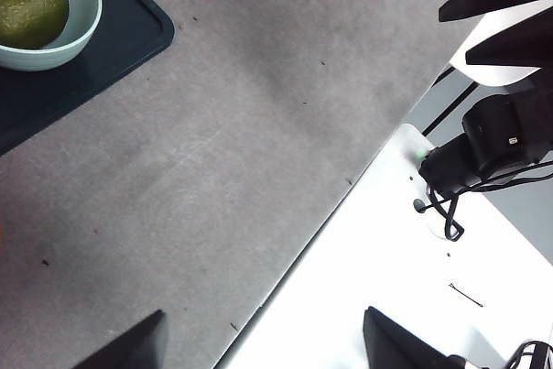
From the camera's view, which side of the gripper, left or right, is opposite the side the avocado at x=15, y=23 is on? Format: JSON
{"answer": "right"}
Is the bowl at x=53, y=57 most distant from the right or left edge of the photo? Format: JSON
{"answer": "right"}
